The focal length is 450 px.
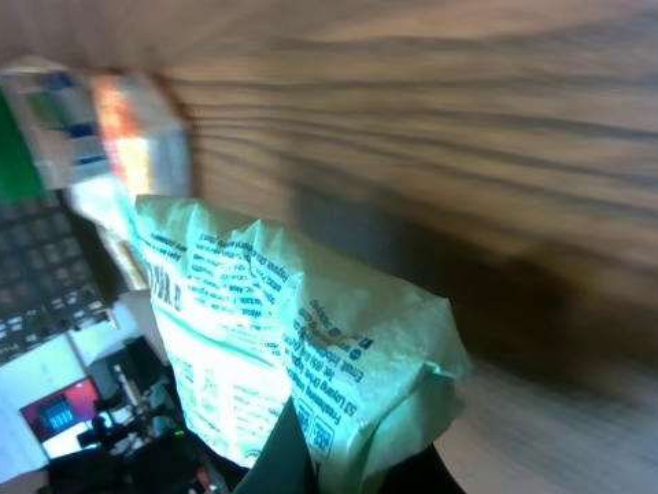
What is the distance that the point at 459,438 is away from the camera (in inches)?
5.16

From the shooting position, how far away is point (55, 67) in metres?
0.336

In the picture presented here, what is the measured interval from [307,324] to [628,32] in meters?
0.066

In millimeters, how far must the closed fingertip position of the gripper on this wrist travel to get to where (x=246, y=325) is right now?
32

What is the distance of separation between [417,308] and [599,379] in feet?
0.138

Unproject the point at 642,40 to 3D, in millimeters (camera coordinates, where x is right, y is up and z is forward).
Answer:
(43, 29, 58)

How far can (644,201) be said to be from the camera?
0.065m

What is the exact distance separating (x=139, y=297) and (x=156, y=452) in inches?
9.22

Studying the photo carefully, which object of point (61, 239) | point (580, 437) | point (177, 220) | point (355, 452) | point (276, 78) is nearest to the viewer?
point (355, 452)

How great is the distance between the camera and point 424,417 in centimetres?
6.7

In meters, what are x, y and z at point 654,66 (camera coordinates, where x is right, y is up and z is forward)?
(0.045, 0.025, 0.058)

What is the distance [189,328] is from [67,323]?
651 mm

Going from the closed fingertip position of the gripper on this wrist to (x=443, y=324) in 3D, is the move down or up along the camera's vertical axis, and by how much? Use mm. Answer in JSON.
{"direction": "up", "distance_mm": 21}

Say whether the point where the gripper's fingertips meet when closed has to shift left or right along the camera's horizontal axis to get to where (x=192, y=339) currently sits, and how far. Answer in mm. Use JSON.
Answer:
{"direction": "left", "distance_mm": 43}

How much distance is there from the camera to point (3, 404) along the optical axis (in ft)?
9.253

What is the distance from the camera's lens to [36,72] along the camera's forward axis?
26.7 cm

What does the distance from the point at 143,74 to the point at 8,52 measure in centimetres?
67.3

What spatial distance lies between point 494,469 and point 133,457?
19.11 inches

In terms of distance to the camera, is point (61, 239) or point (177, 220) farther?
point (61, 239)

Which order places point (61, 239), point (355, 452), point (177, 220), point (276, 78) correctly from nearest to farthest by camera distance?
point (355, 452), point (177, 220), point (276, 78), point (61, 239)

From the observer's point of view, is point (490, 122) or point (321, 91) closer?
point (490, 122)

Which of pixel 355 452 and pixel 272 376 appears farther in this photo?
pixel 272 376

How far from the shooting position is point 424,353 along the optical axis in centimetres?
7.0

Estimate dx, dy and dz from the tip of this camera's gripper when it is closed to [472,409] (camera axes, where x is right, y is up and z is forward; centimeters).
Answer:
(3.2, -1.1, 2.6)

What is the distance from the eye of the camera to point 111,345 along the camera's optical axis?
2.853 meters

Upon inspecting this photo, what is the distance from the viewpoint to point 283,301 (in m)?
0.087

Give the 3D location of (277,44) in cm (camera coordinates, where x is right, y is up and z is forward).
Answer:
(-1.5, 6.0, 13.3)
